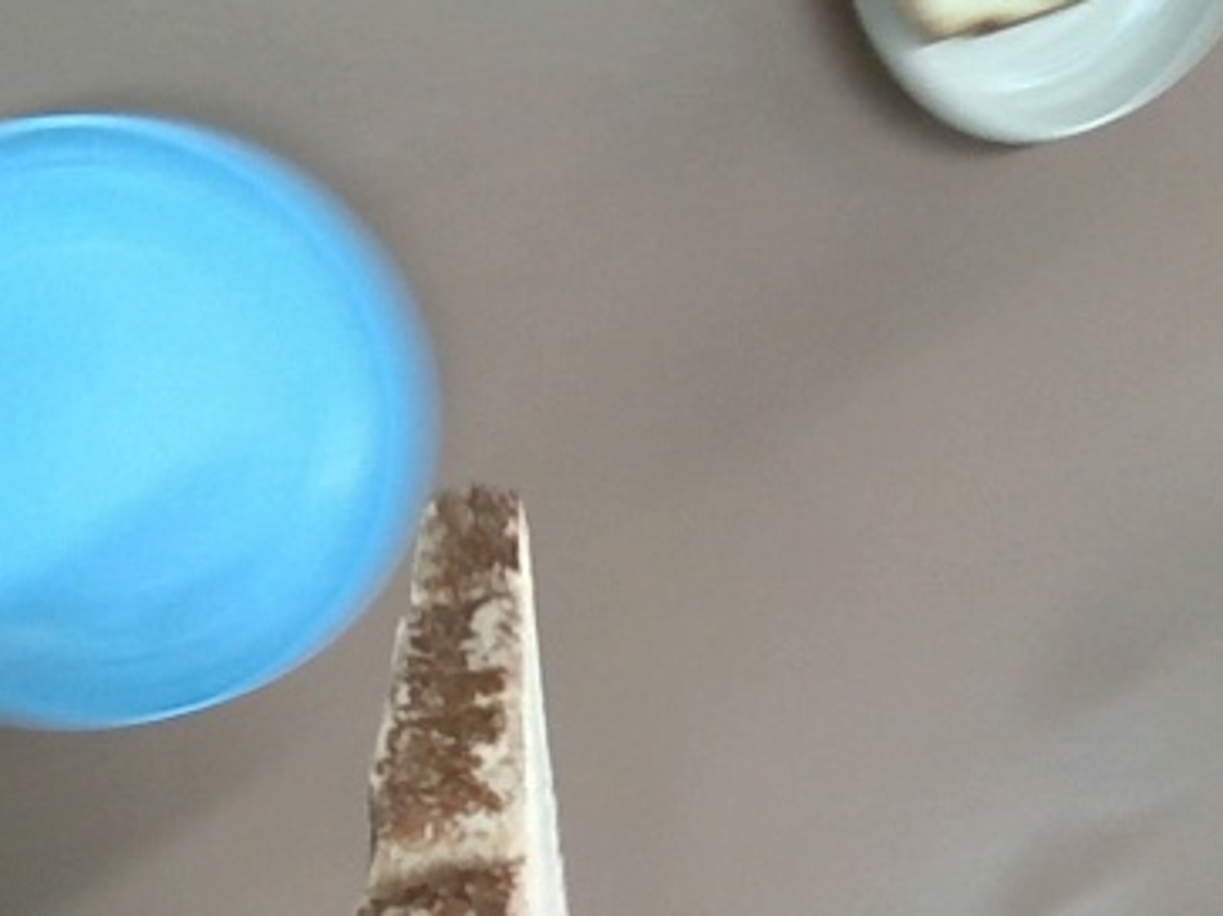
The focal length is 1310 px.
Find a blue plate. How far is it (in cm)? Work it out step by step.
Pixel: (79, 402)
Edge pixels: (80, 116), (80, 725)
Apparent size = 725 − 116 = 609 px
True size ≈ 19.7 cm
Depth = focal length × true size / apparent size = 1310 × 19.7 / 609 = 42.4 cm
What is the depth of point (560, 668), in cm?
54.2
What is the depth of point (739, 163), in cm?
48.7
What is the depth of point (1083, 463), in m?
0.613
